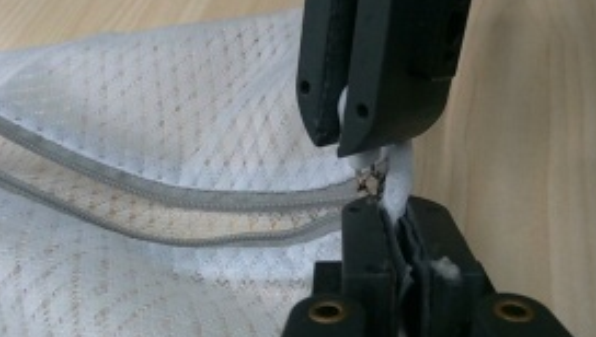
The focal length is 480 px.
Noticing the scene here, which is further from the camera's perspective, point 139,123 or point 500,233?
point 139,123

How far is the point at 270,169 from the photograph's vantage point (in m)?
0.141

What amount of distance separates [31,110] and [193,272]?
103 mm

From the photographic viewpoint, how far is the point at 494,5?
166 mm

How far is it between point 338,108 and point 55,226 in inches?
4.05

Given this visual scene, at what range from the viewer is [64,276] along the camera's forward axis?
135 mm

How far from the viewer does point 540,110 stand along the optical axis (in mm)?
135

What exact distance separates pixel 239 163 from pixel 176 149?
0.026 meters

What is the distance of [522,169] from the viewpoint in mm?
125

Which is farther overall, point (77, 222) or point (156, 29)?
point (156, 29)

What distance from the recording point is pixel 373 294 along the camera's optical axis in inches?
2.64

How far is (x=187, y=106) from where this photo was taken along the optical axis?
171mm

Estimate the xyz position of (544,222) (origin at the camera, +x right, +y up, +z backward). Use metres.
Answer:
(0.063, -0.014, -0.114)

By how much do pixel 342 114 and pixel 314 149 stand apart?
0.045 metres

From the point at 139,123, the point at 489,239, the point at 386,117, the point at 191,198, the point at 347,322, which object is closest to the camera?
the point at 347,322

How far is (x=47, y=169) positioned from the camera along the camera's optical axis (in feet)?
0.574

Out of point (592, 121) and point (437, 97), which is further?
point (592, 121)

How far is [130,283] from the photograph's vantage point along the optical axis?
0.129 m

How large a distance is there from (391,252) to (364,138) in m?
0.023

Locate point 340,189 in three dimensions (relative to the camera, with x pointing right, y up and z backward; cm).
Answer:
(1.2, -0.6, -12.7)

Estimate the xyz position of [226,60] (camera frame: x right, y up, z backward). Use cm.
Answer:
(-2.5, 3.9, -17.9)

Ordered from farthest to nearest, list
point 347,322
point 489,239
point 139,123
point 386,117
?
point 139,123, point 489,239, point 386,117, point 347,322
